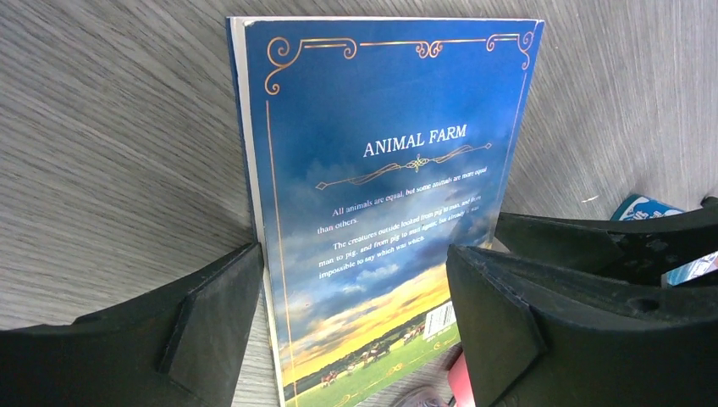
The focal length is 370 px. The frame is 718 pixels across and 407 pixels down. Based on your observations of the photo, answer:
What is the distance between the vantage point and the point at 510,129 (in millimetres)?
191

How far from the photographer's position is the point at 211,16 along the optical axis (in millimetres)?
109

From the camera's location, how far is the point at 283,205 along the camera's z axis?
136 mm

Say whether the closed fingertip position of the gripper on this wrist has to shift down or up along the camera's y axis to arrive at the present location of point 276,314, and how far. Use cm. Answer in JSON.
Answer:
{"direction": "down", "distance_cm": 2.9}

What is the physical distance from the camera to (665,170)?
370mm

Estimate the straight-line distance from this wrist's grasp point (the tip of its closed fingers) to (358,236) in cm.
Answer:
1.4

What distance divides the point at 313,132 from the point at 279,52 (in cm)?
2.9

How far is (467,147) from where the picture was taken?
0.18m

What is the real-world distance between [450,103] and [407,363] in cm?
16.7

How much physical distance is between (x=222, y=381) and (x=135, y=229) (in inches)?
2.31

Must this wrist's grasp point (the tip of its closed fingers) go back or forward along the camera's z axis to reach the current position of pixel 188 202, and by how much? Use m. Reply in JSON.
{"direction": "back", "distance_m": 0.021}

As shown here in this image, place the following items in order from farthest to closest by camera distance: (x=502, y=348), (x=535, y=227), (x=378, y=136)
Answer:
(x=535, y=227)
(x=378, y=136)
(x=502, y=348)

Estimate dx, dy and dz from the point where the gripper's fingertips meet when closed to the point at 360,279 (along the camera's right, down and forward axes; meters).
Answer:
(0.004, 0.018, 0.026)

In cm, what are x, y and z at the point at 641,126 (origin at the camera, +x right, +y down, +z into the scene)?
(23.1, -6.3, 29.5)

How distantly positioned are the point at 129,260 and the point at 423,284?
14.5 cm

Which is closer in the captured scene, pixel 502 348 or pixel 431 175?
pixel 502 348

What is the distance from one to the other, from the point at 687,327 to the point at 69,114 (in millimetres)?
139

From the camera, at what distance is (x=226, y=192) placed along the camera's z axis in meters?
0.13

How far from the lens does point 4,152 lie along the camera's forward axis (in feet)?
0.32

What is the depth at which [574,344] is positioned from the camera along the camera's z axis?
0.200 feet

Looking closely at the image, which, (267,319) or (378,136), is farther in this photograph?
(267,319)

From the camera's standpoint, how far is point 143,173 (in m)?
0.12

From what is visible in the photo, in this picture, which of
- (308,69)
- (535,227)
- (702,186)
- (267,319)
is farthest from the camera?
(702,186)

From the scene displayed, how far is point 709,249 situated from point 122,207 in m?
0.24

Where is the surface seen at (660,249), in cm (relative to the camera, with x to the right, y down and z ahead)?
(14.7, 2.2, 17.6)

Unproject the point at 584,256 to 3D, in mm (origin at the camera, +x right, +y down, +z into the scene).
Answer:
(123, 28, 197)
